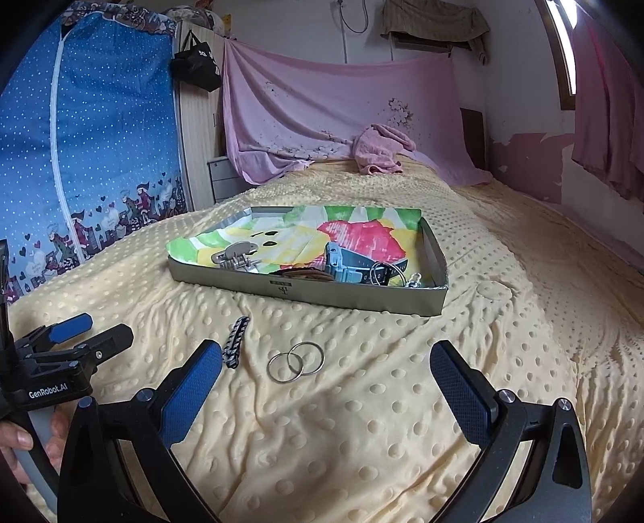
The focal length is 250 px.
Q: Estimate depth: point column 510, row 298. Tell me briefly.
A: Looks like 23.1 cm.
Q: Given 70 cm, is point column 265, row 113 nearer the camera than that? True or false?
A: false
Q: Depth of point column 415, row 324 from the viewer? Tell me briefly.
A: Maybe 21.2 cm.
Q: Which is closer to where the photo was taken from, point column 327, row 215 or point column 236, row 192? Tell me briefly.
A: Looks like point column 327, row 215.
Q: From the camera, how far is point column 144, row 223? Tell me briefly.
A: The depth is 87.5 cm.
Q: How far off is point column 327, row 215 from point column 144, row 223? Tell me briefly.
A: It comes to 91.7 cm.
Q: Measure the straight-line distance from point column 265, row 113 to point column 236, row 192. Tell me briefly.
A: Looks like 58.4 cm.
